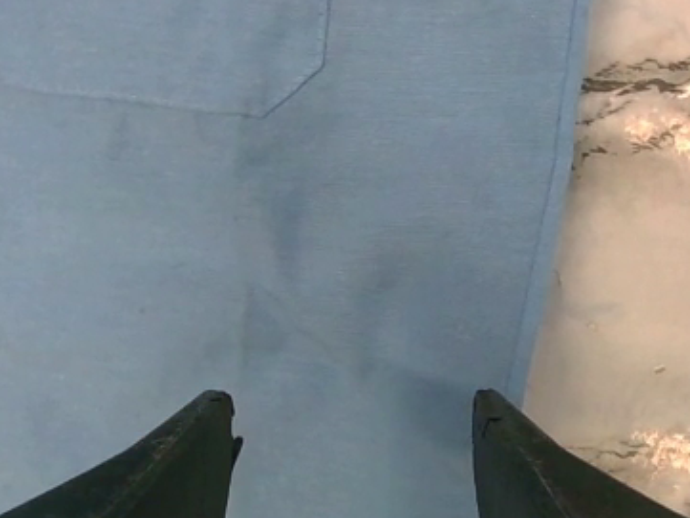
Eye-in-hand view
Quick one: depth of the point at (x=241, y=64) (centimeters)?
21.0 centimeters
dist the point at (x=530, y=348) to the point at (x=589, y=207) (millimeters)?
40 millimeters
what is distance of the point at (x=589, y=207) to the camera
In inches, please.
7.6 inches
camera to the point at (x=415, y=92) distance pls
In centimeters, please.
19.9 centimeters
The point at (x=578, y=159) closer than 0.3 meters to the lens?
yes
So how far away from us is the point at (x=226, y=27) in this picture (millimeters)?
210 millimeters
